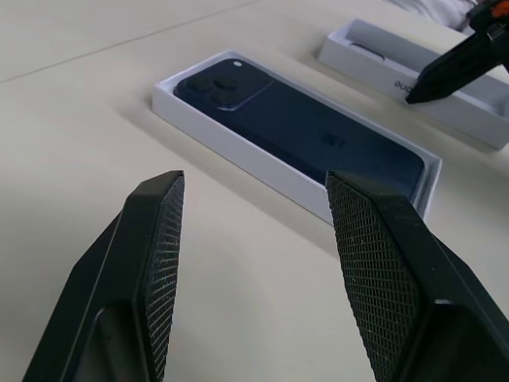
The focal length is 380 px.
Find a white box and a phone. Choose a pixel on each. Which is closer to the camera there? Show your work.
White box: pixel (273, 172), depth ≈ 22.0 cm
Phone: pixel (236, 104), depth ≈ 24.3 cm
Depths: 22.0 < 24.3
Closer: white box
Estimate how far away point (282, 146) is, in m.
0.223
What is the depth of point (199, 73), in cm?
26.3
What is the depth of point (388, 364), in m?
0.067
